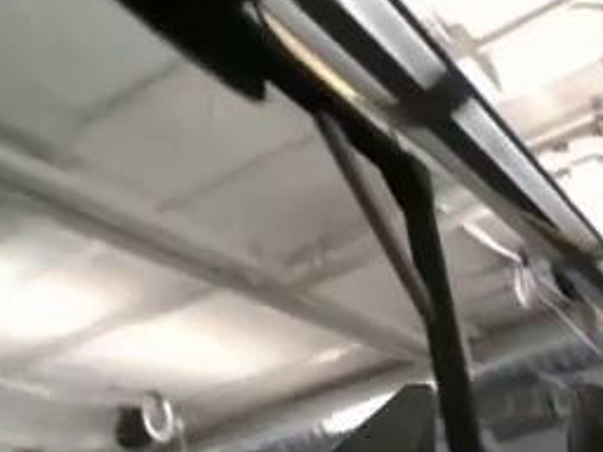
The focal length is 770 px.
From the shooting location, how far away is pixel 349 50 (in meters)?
1.385

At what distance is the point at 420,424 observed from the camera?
86mm

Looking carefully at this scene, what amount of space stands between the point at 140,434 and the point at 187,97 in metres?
2.785

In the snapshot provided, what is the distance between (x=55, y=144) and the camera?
249.9 centimetres

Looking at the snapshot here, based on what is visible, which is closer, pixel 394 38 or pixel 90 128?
pixel 394 38

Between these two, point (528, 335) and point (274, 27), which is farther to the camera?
point (528, 335)

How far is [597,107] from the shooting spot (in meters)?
2.679

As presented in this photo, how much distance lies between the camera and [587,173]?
117.47 inches

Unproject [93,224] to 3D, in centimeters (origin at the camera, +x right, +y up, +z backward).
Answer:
(-67.1, -0.3, -269.2)

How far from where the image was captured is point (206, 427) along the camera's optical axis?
4.768 meters

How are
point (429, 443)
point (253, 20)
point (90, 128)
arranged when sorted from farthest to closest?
point (90, 128)
point (253, 20)
point (429, 443)

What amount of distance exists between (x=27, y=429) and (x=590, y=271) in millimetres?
2943

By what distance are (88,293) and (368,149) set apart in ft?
8.809

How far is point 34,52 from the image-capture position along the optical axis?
2.178 m

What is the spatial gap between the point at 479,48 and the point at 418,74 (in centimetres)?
102.4

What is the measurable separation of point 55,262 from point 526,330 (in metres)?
2.487

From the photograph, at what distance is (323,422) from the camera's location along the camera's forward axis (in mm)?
4476

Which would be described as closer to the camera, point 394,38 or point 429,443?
point 429,443

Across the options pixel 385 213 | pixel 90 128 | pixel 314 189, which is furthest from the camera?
pixel 314 189

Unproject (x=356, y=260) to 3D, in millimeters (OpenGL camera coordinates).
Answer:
(247, -147, -3256)

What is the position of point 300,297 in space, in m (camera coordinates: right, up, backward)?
(0.009, -0.321, -3.410)

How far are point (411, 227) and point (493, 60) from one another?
167.5 centimetres

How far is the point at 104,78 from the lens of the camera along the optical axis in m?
2.295
